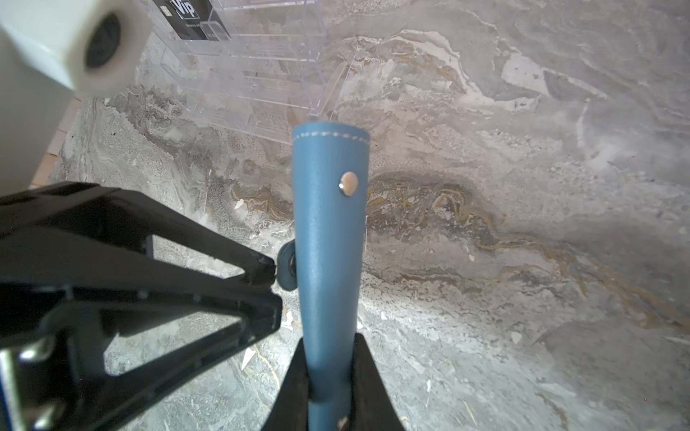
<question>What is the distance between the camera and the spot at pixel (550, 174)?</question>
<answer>0.149 m</answer>
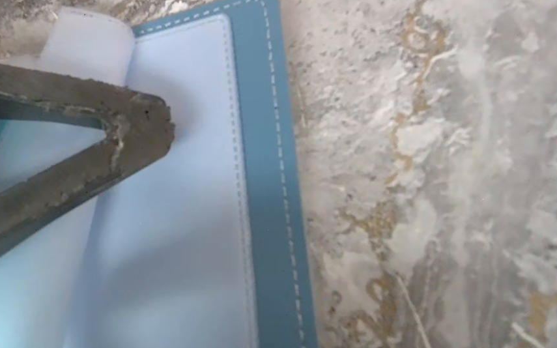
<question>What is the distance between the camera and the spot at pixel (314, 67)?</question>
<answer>0.122 m</answer>
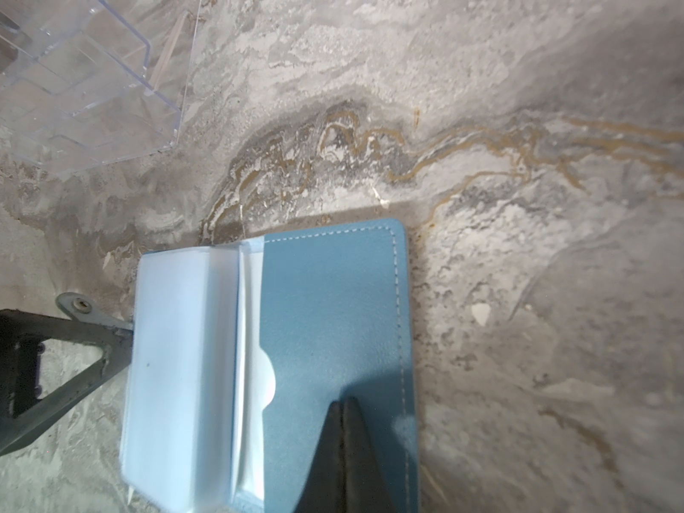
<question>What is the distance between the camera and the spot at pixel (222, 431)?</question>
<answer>0.117 m</answer>
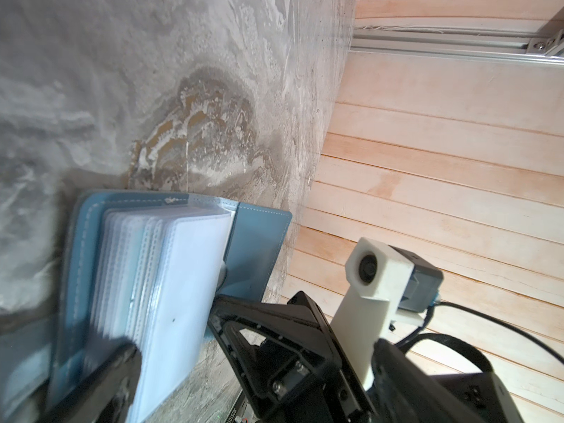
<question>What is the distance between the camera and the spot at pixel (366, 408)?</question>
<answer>0.143 m</answer>
